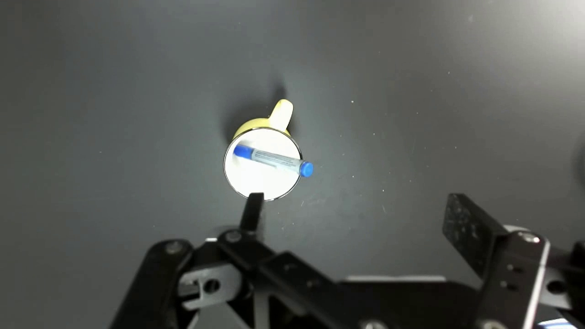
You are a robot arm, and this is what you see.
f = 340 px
Query: So how far away from us is the spot at [542, 39] in this picture (centimetres)?
Result: Approx. 48cm
Query: How far is the spot at [491, 184] from where the picture was taken (centimetres)?
Result: Approx. 55cm
Query: Say the depth of the spot at [459, 215]. Measure in centimetres.
Result: Approx. 15cm
Query: distance the spot at [491, 184] and the spot at [53, 222]
Measure in centimetres.
Result: Approx. 68cm
Query: How far into the scene is the spot at [53, 222], counting from the camera (centimetres)?
Result: Approx. 49cm
Query: Please tell me the depth of the spot at [55, 307] as seen from the camera. Measure in centimetres.
Result: Approx. 53cm
Query: What distance is the spot at [498, 142] from the camera at (centimetres)?
Result: Approx. 53cm
